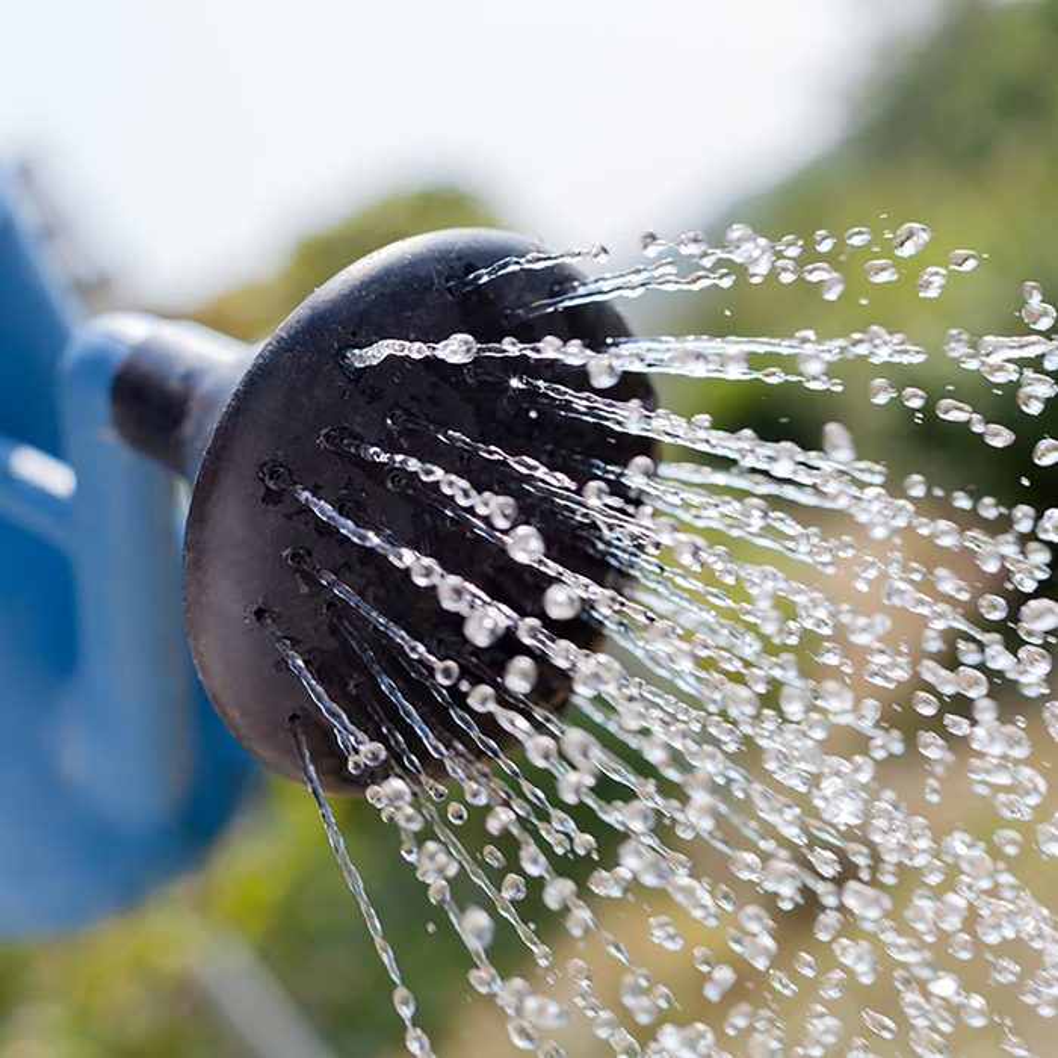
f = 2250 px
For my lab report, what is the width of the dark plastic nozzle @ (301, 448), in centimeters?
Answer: Around 8.3 cm across.
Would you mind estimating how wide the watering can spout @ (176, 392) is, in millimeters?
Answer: It measures about 23 mm.
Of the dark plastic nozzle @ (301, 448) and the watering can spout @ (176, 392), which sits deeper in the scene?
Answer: The farther one is the watering can spout.
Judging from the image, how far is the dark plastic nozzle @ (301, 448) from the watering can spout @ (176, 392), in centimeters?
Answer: roughly 5.6 cm
